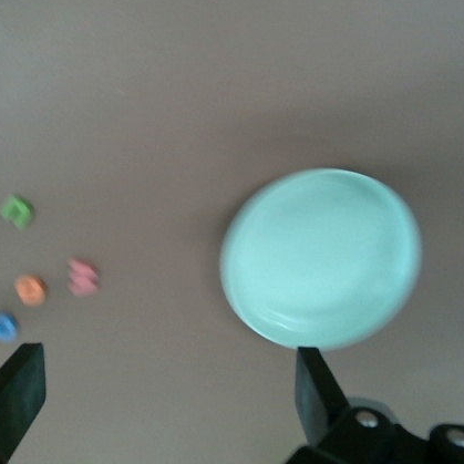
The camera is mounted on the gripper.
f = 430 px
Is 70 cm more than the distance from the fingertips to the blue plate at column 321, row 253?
yes

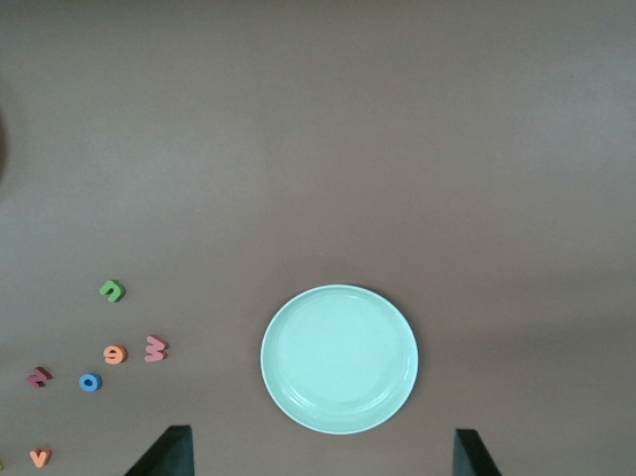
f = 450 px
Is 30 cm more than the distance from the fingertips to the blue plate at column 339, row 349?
no

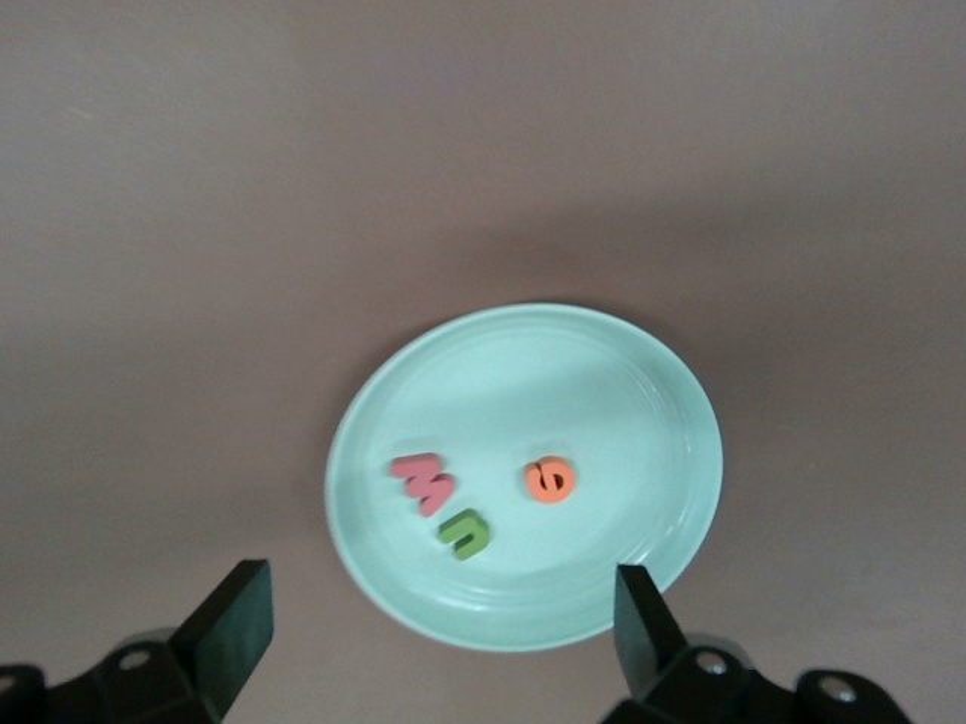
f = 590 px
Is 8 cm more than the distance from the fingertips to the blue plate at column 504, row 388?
no

